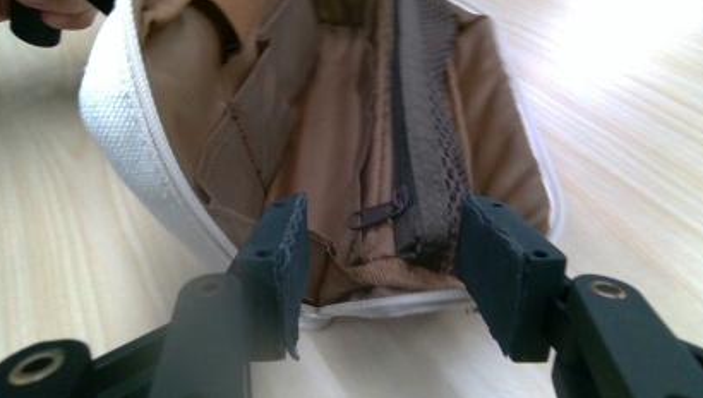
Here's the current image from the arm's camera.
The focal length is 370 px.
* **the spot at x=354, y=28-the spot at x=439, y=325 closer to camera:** The spot at x=439, y=325.
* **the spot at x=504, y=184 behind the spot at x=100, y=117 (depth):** 8.7 cm.
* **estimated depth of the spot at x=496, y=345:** 13.8 cm.
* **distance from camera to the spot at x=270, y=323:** 7.4 cm.
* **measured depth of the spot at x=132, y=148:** 9.7 cm.
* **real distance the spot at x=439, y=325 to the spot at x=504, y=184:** 8.0 cm.
